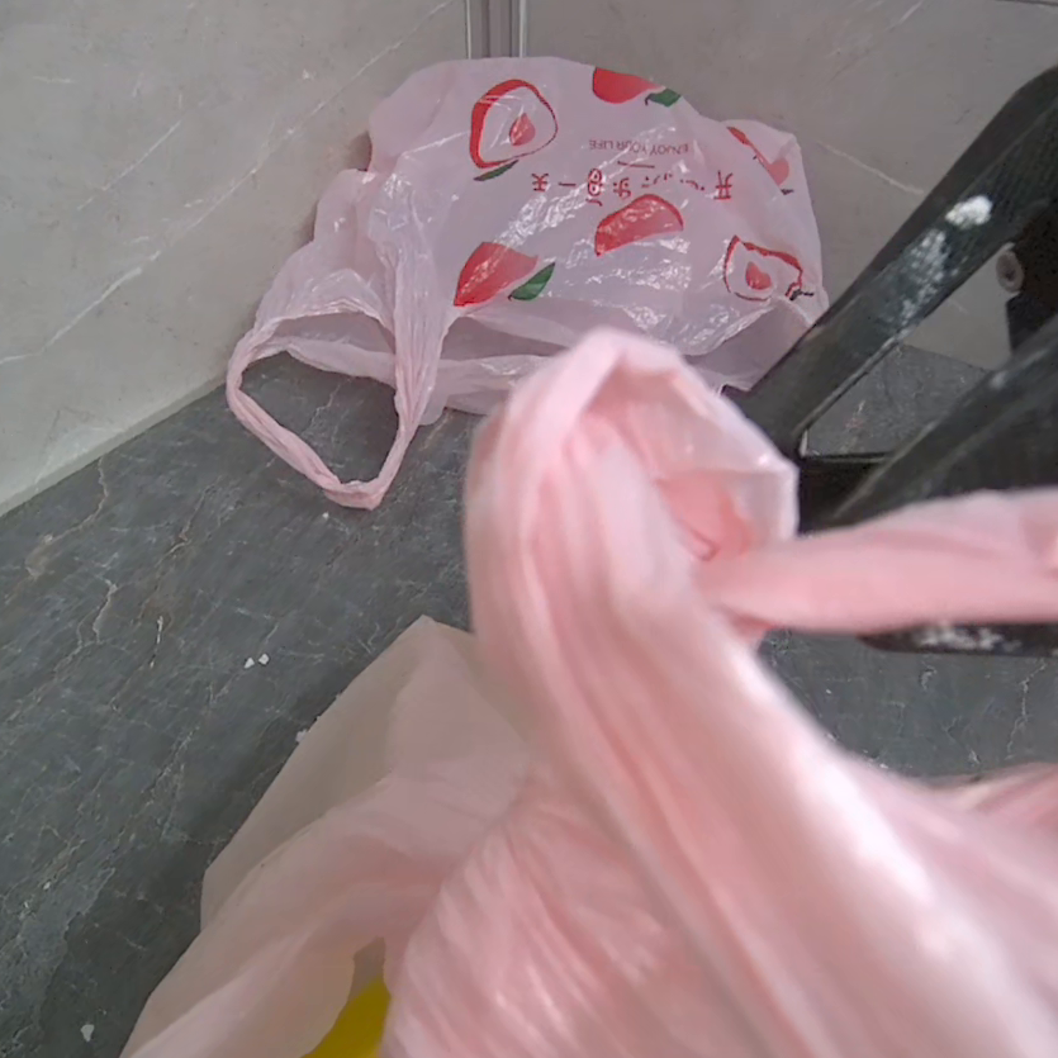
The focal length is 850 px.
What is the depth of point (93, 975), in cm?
32.2
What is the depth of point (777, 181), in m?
0.558
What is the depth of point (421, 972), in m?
0.077
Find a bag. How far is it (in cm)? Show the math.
Pixel: (556, 204)
Endpoints: (244, 337), (801, 158)
Apparent size = sqrt((801 - 244)^2 + (337 - 158)^2) = 585 px
Real size ≈ 38.6 cm
Depth = focal length * real size / apparent size = 850 * 38.6 / 585 = 56.1 cm
